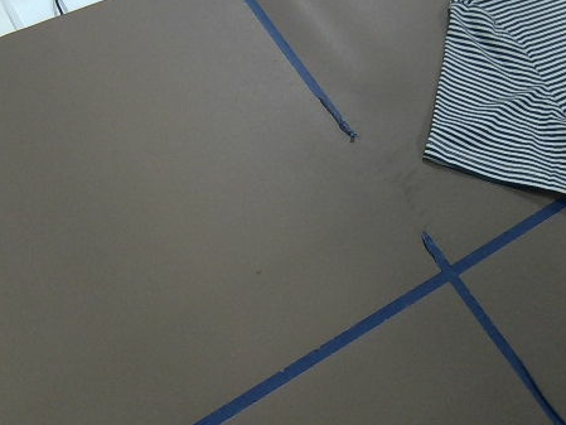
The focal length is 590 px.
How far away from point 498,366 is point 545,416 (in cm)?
4.9

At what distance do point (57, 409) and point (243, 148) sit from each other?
0.26 meters

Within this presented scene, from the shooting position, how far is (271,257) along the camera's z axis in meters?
0.49

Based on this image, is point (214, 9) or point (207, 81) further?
point (214, 9)

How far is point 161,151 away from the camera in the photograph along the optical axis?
0.52 metres

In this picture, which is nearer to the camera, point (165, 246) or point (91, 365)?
point (91, 365)

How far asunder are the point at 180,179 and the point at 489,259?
27.8cm

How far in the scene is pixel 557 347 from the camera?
19.67 inches

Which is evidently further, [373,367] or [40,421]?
[373,367]

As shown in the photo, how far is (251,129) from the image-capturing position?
541mm

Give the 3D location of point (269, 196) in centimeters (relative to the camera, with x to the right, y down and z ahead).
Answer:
(-1.2, -1.5, 51.7)

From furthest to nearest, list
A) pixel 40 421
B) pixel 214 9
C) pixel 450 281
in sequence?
pixel 214 9
pixel 450 281
pixel 40 421

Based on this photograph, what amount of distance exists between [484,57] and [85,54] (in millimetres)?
404

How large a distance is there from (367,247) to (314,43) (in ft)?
0.72

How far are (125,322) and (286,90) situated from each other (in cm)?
26.3

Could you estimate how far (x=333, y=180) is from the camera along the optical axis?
1.744ft

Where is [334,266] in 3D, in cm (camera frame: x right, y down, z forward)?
(4.3, 4.5, 50.0)

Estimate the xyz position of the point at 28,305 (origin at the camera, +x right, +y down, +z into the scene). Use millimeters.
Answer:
(-198, 73, 450)

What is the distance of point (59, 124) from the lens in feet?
1.69

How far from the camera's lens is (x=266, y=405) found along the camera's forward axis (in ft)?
1.47

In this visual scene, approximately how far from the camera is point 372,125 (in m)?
0.56

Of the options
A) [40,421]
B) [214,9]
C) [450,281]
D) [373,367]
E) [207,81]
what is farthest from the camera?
[214,9]

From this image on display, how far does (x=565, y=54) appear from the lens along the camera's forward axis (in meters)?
0.63
